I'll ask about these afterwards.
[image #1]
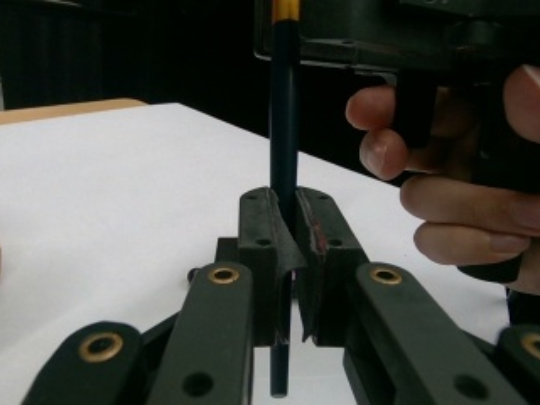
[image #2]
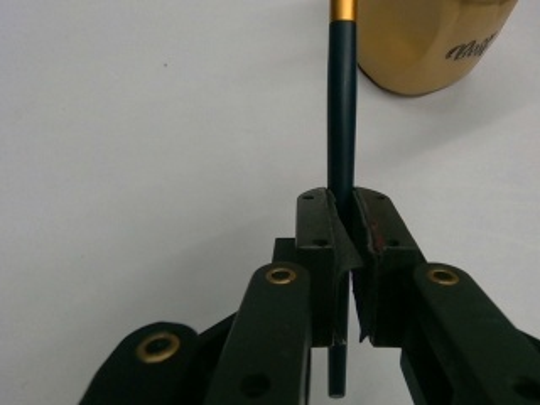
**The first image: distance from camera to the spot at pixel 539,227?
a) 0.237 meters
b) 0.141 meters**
b) 0.141 meters

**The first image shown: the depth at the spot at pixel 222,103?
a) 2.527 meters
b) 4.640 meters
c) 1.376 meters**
c) 1.376 meters

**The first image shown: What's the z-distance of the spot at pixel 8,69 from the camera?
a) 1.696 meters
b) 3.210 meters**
a) 1.696 meters

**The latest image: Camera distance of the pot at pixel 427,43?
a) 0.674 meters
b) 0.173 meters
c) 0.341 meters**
b) 0.173 meters

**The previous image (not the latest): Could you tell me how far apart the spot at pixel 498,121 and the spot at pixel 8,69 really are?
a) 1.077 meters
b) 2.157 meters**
b) 2.157 meters

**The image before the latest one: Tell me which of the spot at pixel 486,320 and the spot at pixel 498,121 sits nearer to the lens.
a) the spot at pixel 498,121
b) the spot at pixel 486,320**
a) the spot at pixel 498,121

